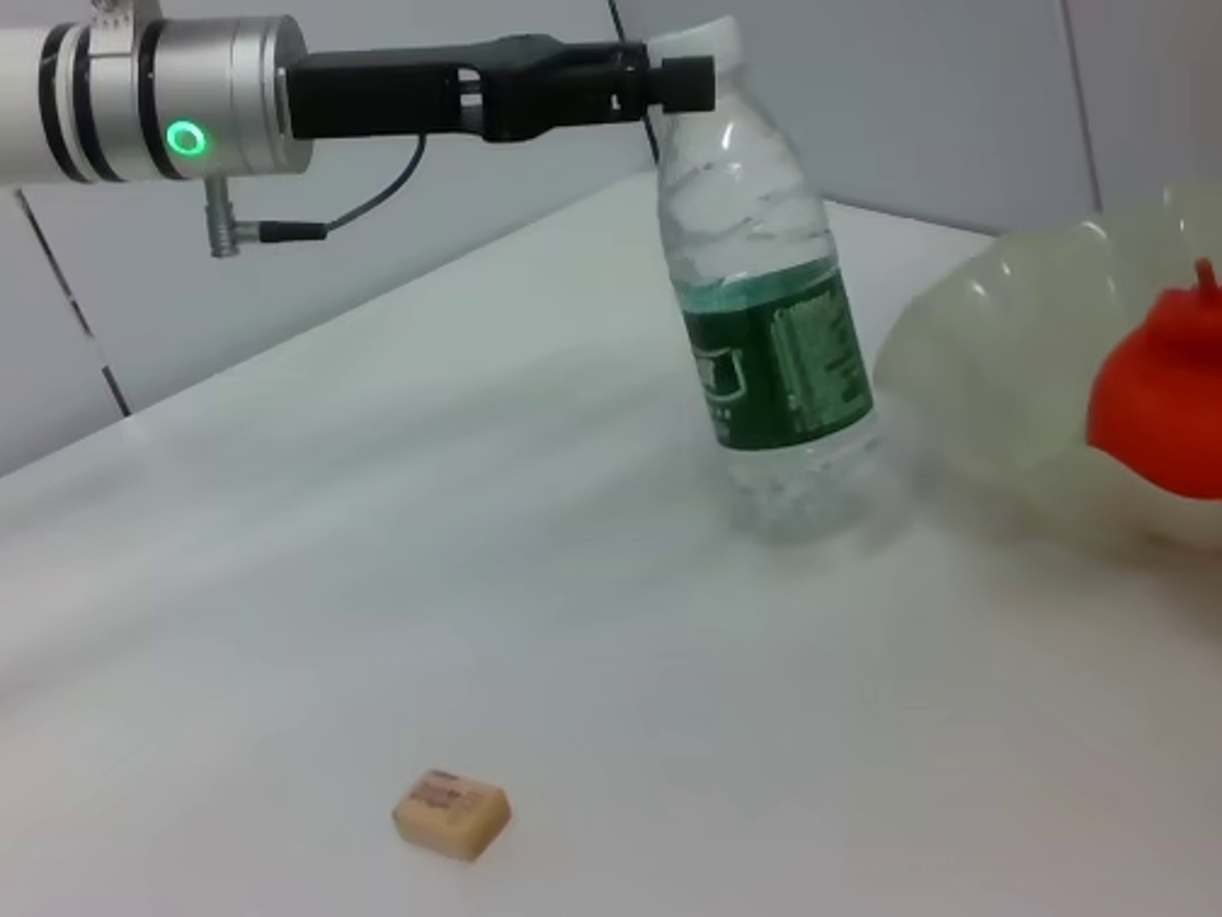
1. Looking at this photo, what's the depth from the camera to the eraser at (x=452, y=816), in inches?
I'd estimate 18.4 inches.
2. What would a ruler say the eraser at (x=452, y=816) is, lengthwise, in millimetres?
36 millimetres.
